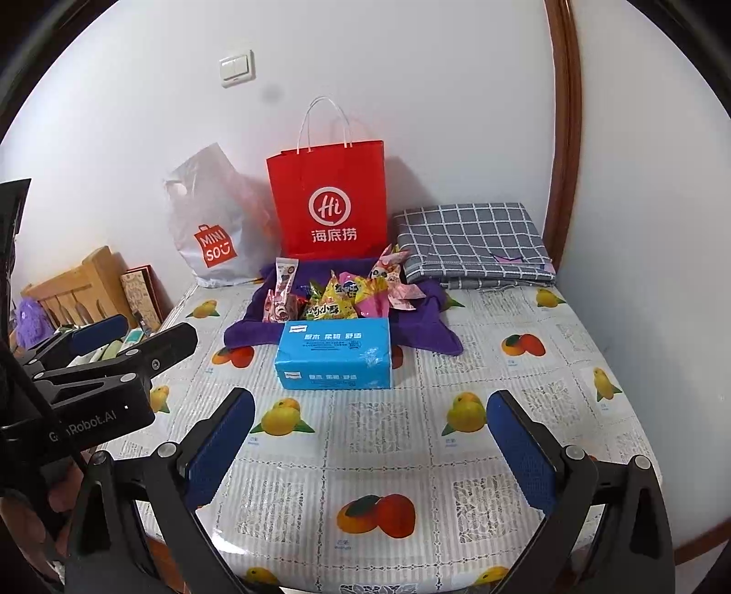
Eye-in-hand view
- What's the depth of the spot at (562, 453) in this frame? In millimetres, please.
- The depth is 65 mm.
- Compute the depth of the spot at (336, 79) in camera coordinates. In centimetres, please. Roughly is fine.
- It's 46 cm away.
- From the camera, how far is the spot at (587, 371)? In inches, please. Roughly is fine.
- It's 14 in away.
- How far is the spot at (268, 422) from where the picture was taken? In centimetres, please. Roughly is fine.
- It's roughly 34 cm from the lens.
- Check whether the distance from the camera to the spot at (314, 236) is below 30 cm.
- No
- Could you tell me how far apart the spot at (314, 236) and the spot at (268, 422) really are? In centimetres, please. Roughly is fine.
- Around 39 cm.
